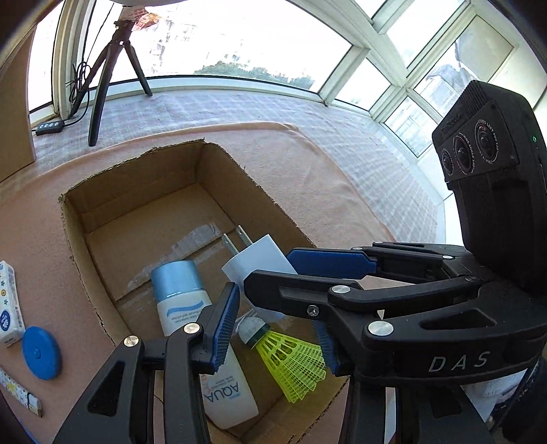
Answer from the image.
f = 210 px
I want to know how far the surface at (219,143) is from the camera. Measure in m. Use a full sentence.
Judging by eye, the surface at (219,143) is 0.312 meters from the camera.
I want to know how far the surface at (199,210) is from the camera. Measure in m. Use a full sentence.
Judging by eye, the surface at (199,210) is 0.226 meters from the camera.
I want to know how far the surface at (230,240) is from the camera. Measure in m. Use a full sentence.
Judging by eye, the surface at (230,240) is 0.222 meters from the camera.
